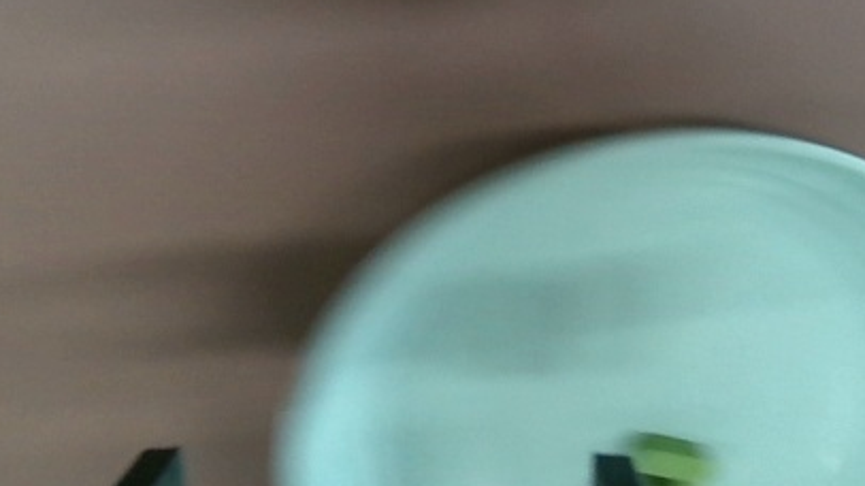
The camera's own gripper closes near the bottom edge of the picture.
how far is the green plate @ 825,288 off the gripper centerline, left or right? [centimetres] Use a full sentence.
The horizontal offset in the image from the tool tip to the green plate @ 825,288 is 11.1cm right.
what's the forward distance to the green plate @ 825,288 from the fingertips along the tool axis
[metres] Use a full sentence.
Moving straight along its axis, the tool tip reaches the level of the green plate @ 825,288 after 0.056m.
